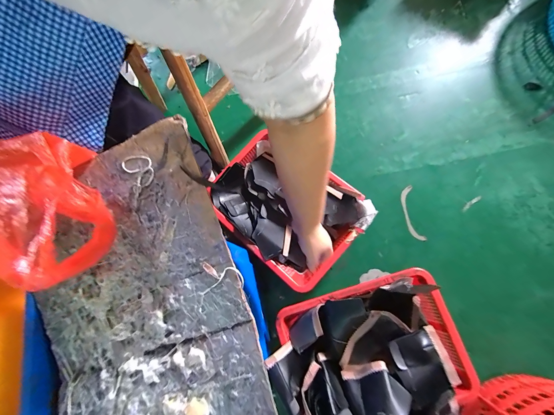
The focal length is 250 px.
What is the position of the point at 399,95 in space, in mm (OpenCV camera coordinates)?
(413, -378, 846)

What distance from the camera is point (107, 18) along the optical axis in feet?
0.66

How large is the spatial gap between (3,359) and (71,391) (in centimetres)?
12.8

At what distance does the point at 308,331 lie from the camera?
615mm

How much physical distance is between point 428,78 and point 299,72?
33.74 inches

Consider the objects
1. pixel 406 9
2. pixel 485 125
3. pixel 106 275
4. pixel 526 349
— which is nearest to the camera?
pixel 106 275

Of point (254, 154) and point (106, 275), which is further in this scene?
point (254, 154)

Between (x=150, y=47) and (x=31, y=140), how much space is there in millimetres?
191

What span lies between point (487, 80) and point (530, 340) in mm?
801

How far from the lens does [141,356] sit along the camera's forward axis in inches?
12.24

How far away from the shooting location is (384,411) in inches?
19.95

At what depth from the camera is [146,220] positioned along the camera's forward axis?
0.32 metres

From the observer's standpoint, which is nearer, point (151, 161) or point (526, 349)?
point (151, 161)

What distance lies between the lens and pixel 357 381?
0.57 m

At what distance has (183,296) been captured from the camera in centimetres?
30.0

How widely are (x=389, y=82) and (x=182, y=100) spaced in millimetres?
757

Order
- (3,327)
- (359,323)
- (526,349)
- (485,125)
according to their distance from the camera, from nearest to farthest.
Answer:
(3,327) → (359,323) → (526,349) → (485,125)

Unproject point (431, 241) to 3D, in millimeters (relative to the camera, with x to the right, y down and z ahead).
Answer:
(463, 103, 753)

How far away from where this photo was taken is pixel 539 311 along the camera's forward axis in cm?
70.7

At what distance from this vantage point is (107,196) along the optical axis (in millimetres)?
336

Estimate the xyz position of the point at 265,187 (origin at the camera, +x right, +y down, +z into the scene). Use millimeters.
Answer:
(-34, -59, 730)

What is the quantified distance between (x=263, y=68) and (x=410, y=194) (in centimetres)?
72.9

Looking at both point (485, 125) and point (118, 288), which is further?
point (485, 125)
